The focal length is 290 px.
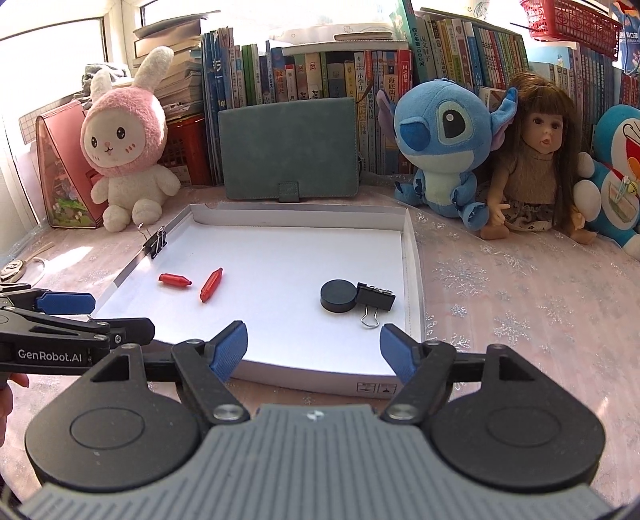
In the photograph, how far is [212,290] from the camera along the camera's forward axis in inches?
11.37

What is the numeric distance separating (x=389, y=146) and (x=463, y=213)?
0.650 feet

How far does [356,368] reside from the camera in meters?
0.21

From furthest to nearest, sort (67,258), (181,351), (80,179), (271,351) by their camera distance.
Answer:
(80,179) → (67,258) → (271,351) → (181,351)

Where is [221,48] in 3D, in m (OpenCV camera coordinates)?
(-0.158, -0.343, 0.391)

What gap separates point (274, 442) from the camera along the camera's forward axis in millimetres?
48

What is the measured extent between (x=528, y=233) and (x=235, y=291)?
0.39 meters

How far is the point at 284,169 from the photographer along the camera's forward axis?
43.7cm

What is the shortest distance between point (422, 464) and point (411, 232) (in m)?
0.29

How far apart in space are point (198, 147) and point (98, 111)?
0.20 metres

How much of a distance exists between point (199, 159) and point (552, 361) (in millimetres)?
596

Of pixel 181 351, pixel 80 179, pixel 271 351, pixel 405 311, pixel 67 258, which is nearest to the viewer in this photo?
pixel 181 351

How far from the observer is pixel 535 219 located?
35.2cm

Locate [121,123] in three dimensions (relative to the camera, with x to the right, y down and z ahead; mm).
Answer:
(-292, -196, 346)

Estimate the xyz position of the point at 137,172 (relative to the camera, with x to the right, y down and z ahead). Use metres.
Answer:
(-0.296, -0.136, 0.417)

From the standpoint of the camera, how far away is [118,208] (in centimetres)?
41.9

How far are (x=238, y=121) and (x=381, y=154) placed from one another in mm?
249

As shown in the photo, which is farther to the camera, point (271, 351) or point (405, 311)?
point (405, 311)

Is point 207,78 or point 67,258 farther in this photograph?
point 207,78

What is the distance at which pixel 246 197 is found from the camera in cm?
46.5

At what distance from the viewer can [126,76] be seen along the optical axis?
569 millimetres

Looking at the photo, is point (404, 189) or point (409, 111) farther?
point (404, 189)

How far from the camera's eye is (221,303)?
281mm
